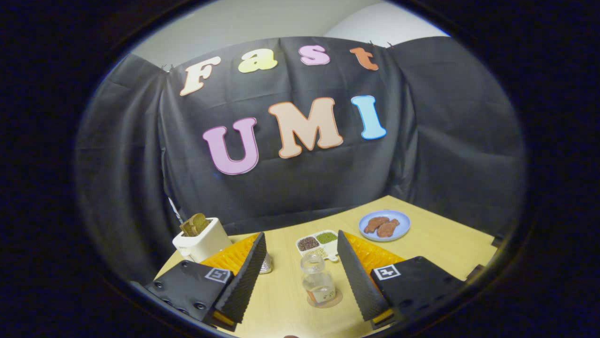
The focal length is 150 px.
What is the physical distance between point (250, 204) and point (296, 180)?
10.84 inches

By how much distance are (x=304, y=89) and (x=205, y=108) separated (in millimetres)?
548

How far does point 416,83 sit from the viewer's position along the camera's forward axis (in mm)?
693

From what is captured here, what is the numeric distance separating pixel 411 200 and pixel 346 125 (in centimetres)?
72.6

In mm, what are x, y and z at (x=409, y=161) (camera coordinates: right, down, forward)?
(700, -65, 812)

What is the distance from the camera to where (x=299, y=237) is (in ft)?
1.668

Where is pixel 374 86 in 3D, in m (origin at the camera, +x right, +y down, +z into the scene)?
(0.478, -0.629, 0.789)

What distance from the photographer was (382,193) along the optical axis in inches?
31.54

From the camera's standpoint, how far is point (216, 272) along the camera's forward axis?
60mm

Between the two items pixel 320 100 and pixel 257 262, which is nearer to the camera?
pixel 257 262

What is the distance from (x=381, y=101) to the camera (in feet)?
2.634

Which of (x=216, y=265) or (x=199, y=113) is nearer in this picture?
(x=216, y=265)

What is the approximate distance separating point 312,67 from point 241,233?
3.821 feet

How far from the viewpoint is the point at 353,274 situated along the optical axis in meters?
0.080

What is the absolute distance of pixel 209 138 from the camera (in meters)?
0.683

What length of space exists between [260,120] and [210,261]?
0.739 m

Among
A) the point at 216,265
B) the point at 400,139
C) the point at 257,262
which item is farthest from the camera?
the point at 400,139

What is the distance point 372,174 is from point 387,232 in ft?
1.468

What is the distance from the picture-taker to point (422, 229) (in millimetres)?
380

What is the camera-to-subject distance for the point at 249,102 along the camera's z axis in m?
0.704

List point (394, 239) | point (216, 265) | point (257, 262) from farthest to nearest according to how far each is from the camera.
point (394, 239) → point (257, 262) → point (216, 265)

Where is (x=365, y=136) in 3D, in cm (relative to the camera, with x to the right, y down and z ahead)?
(36.2, -21.3, 79.3)
